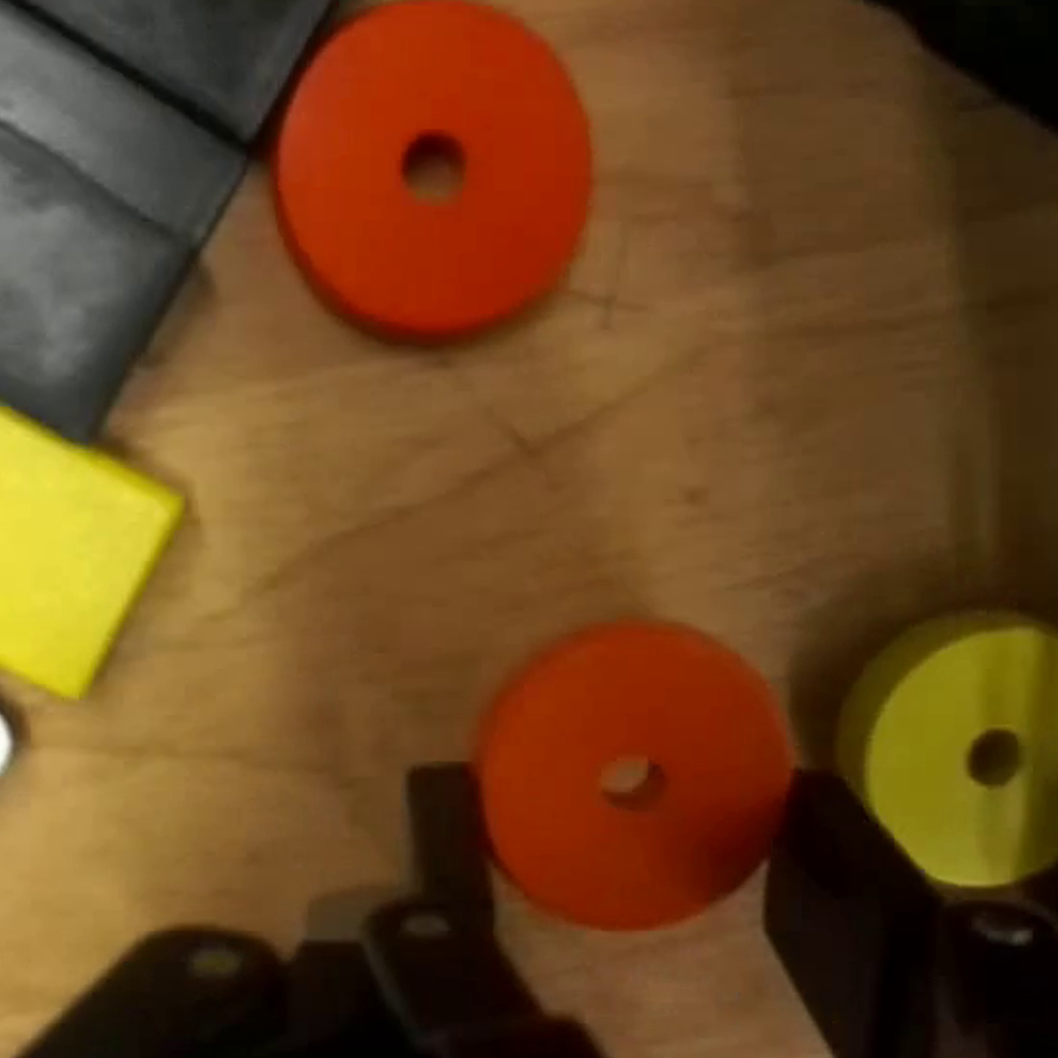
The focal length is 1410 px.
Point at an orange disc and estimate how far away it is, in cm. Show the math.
Location: (434, 83)
Edge pixels: (274, 169), (590, 169)
Span in the image = 590 - 274 = 316 px
Real span ≈ 3.6 cm
Depth = focal length · real span / span in the image = 1410 · 3.6 / 316 = 16.1 cm
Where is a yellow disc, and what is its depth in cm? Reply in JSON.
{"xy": [981, 704], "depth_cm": 18.0}
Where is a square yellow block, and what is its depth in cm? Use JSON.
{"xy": [6, 546], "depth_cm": 16.2}
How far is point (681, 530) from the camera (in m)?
0.181
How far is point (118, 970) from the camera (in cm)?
11.8
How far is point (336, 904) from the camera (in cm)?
18.9
